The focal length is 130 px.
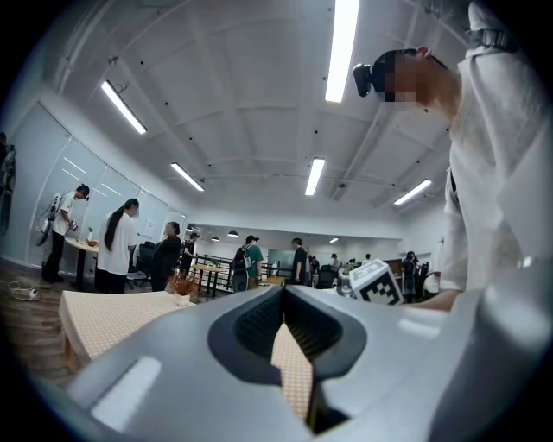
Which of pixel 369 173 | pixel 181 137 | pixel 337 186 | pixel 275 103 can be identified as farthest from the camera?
pixel 337 186

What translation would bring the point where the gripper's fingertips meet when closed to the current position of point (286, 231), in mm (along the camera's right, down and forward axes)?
(234, 318, 3974)

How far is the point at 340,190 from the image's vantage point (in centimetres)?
377.3

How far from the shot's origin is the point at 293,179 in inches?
153.77

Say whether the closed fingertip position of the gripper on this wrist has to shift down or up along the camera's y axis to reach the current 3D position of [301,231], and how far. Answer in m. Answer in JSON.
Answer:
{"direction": "down", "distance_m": 0.316}

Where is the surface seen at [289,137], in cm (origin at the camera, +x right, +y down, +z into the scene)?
(22.8, -183.6, 261.4)

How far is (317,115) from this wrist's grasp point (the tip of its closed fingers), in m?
2.850

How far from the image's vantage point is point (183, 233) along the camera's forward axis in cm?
406.8

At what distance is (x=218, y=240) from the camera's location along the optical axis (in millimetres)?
5568

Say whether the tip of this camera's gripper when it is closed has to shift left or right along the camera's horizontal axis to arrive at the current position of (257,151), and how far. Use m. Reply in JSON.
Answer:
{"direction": "left", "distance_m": 0.541}

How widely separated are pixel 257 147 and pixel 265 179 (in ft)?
4.162

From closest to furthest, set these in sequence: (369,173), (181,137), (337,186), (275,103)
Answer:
(275,103)
(181,137)
(369,173)
(337,186)

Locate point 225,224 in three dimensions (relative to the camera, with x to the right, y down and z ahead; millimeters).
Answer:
(-1781, 164, 4218)

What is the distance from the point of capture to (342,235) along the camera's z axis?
3910 millimetres

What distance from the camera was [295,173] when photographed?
147.59 inches

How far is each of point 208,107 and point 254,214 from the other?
3176 millimetres

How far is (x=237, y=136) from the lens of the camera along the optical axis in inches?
102.57

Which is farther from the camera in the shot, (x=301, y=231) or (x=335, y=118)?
(x=301, y=231)

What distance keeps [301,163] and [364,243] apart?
4195 millimetres

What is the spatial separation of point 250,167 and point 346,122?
2.704m

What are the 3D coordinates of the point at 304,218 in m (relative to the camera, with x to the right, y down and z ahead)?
(0.831, -0.039, 4.146)

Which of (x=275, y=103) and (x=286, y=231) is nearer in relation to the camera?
(x=275, y=103)

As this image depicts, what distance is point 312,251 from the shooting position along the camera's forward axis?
4929mm

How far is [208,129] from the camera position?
240.0cm

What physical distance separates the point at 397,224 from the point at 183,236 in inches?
307.08

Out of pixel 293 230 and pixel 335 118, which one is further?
pixel 293 230

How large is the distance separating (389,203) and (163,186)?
765.4 centimetres
